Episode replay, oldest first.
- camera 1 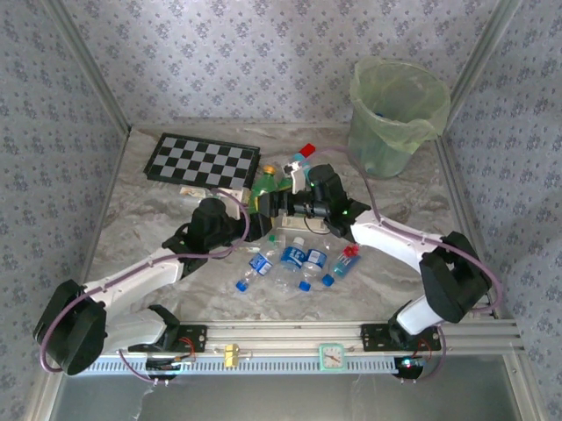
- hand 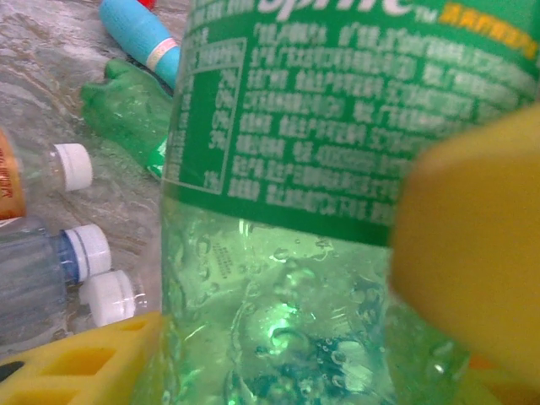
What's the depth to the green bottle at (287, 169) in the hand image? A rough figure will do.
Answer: 6 centimetres
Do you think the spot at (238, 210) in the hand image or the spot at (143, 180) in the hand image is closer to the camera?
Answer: The spot at (238, 210) in the hand image
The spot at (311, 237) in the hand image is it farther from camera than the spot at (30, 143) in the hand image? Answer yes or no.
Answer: No
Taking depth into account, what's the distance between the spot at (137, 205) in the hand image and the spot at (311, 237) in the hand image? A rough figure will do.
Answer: 23 centimetres
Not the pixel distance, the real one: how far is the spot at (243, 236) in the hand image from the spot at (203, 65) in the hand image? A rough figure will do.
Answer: 4 centimetres
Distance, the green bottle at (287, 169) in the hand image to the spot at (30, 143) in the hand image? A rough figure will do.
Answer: 25 centimetres
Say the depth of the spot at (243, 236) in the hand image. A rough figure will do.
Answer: 7 centimetres
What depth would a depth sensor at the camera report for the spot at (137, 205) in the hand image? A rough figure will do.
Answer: 26 centimetres
